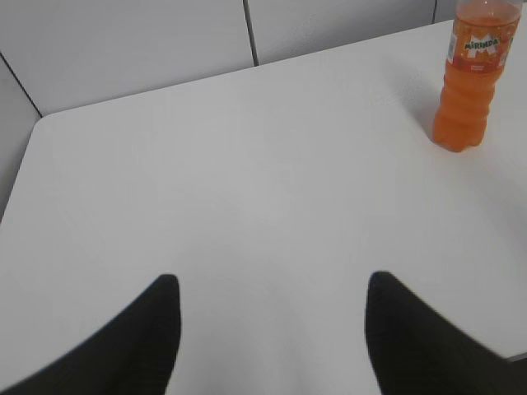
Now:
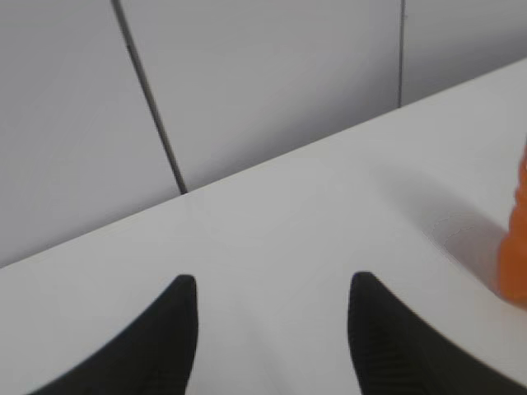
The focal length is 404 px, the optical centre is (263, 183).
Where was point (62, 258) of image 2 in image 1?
[180, 90]
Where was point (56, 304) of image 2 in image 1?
[178, 111]
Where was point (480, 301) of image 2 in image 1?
[415, 139]
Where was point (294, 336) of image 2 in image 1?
[309, 141]
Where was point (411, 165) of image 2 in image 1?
[414, 68]
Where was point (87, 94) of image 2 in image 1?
out of view
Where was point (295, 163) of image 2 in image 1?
[337, 56]
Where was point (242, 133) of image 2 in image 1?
[305, 30]
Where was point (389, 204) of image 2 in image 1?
[388, 88]
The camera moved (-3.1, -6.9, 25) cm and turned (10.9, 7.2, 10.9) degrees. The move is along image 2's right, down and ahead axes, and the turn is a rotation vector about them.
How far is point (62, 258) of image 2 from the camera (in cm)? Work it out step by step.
Same point in image 1: (180, 90)
Lens distortion: small
With the camera's turn undone = (180, 90) rotated by (-10.9, -7.2, -10.9) degrees = (119, 189)
Shift in y = 189 − 258 = -69 px
Pixels from centre = 189 − 183 = 6 px
Depth = (focal length × move down − pixels from centre × move ahead) ÷ shift = (404 × (-6.9) − 6 × 25) ÷ (-69) = (-2787.6 − 150) ÷ (-69) = -2937.6 ÷ (-69) = 42.6 cm
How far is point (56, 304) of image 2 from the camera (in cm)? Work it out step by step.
Same point in image 1: (178, 111)
Lens distortion: small
With the camera's turn undone = (178, 111) rotated by (-10.9, -7.2, -10.9) degrees = (120, 210)
Shift in y = 210 − 304 = -94 px
Pixels from centre = 210 − 183 = 27 px
Depth = (focal length × move down − pixels from centre × move ahead) ÷ shift = (404 × (-6.9) − 27 × 25) ÷ (-94) = (-2787.6 − 675) ÷ (-94) = -3462.6 ÷ (-94) = 36.8 cm
